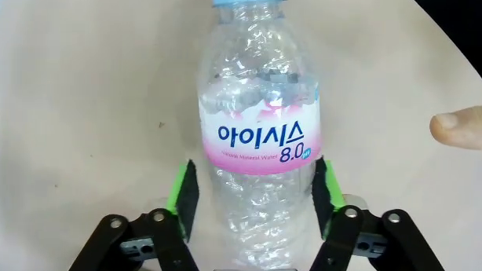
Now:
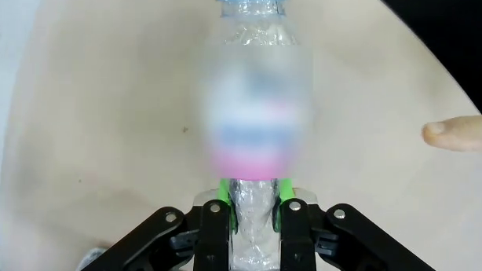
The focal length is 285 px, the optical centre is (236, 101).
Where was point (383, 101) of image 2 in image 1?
[389, 90]
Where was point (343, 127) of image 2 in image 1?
[344, 121]
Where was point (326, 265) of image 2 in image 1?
hidden
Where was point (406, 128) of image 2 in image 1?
[415, 119]
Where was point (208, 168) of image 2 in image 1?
hidden
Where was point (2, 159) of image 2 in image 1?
out of view
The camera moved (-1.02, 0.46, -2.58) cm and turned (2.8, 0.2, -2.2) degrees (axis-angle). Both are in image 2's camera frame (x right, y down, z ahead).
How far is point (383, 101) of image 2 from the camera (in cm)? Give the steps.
In image 1: (389, 90)
Lens distortion: too large to triangulate
Depth ≈ 19.6 cm
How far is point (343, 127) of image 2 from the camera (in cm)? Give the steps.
In image 1: (344, 121)
Lens distortion: too large to triangulate
Depth ≈ 19.9 cm
